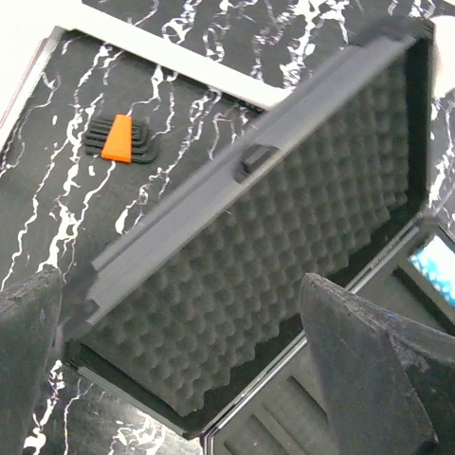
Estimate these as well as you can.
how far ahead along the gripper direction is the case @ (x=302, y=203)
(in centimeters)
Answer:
14.5 centimeters.
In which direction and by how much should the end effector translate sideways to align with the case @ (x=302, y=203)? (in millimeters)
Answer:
Right by 97 millimeters.
